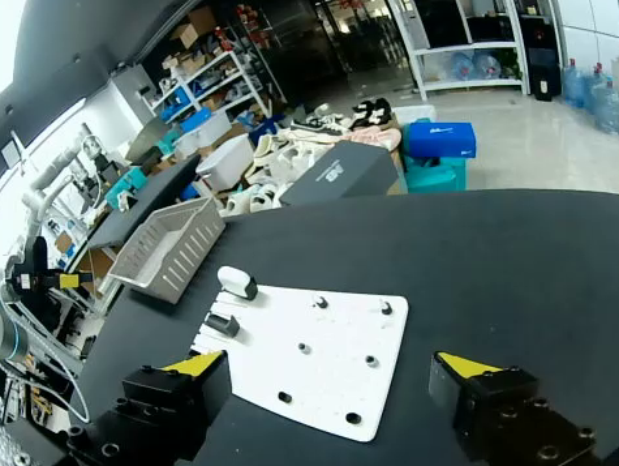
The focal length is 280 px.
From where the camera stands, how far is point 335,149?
2.955 feet

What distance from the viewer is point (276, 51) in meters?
3.290

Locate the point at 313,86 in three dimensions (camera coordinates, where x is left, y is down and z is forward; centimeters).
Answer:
(-2.6, -257.8, 436.2)

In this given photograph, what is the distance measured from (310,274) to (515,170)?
5.411 ft

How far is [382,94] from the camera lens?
3162 mm

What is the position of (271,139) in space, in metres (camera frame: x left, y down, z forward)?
(0.175, -0.426, 1.189)

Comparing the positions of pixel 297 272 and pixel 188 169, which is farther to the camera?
pixel 188 169

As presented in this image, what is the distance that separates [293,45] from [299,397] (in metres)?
4.973

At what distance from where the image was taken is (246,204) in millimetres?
1049

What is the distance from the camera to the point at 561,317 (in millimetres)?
178

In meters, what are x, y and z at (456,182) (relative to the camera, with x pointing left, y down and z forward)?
(-0.677, -0.249, 1.134)

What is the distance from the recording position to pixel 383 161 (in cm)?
80.0

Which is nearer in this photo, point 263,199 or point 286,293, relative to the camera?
point 286,293

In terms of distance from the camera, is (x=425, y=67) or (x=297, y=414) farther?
(x=425, y=67)

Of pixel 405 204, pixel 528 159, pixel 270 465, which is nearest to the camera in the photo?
pixel 270 465

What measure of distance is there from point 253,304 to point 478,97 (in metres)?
2.981

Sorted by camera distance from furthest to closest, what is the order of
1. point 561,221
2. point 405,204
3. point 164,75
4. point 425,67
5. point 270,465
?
point 164,75 > point 425,67 > point 405,204 > point 561,221 > point 270,465

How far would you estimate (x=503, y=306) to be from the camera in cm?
22.3

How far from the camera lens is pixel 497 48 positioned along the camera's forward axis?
183.3 cm

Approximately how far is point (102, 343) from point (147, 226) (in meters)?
0.371

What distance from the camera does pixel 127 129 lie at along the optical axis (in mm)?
3941

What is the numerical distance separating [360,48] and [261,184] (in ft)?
11.816

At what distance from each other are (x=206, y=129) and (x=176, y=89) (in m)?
2.095
